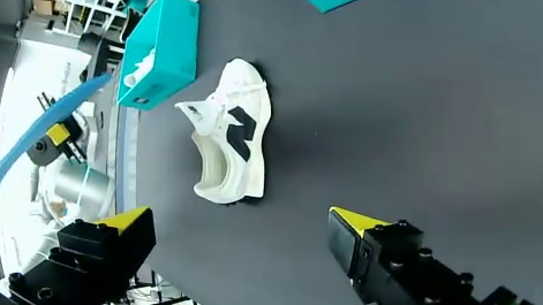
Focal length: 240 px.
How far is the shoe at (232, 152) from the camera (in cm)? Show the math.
Actual size ≈ 21.2 cm
Edges: (218, 85), (243, 197)
Apparent size = √((243 − 218)² + (197 − 85)²) = 115 px
Distance from the camera = focal length × actual size ÷ apparent size = 240 × 21.2 ÷ 115 = 44.2 cm
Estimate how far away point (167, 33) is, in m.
0.648
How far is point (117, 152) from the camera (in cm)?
130.1
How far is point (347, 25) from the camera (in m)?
0.362
